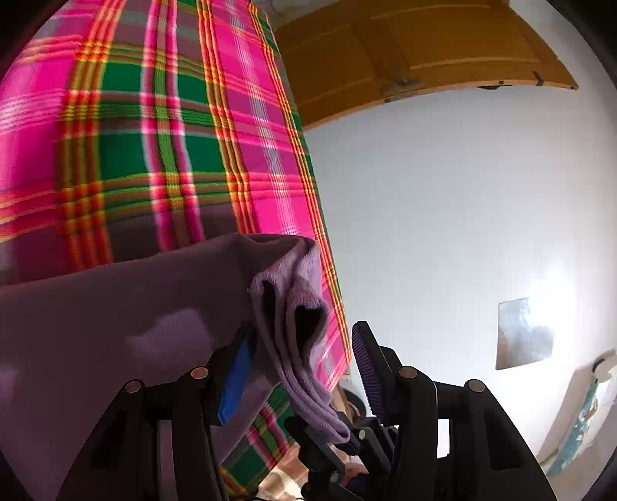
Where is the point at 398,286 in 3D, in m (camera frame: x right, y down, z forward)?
(0.483, 0.118, 1.188)

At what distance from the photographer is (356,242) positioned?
4.120 ft

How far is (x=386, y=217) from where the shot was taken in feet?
3.76

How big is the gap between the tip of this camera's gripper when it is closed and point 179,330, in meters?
0.09

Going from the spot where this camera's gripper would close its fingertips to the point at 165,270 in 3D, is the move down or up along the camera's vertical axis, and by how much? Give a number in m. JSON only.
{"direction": "up", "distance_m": 0.031}

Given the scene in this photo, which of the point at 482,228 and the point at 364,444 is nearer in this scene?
the point at 364,444

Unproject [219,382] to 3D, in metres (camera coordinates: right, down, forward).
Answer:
(-0.032, 0.043, 0.075)

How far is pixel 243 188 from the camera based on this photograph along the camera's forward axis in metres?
0.23

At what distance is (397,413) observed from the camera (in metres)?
0.07

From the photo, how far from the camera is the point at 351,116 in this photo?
3.688 feet

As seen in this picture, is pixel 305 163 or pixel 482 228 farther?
pixel 482 228

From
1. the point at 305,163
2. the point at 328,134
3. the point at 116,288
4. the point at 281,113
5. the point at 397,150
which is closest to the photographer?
the point at 116,288

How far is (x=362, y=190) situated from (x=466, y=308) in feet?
2.72

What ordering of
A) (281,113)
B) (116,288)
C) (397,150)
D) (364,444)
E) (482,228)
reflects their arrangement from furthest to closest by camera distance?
(397,150) → (482,228) → (281,113) → (364,444) → (116,288)

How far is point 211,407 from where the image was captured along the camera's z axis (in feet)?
0.21

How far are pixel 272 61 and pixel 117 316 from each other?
45.1 centimetres

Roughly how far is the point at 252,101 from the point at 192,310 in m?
0.27

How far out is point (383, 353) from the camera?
94 mm

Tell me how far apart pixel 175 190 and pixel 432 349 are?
1379mm

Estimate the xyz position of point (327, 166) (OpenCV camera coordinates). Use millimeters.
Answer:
(114, -555, 1261)

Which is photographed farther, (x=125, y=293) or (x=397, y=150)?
(x=397, y=150)

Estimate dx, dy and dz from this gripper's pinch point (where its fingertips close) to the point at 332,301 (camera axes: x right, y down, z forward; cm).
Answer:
(4.1, 2.4, 24.4)

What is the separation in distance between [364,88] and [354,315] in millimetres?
1202

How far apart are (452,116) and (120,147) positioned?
1293 mm

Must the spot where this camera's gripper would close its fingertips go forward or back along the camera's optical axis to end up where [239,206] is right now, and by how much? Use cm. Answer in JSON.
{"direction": "forward", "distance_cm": 9.5}

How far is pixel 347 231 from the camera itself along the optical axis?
49.99 inches

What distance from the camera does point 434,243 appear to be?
1054mm
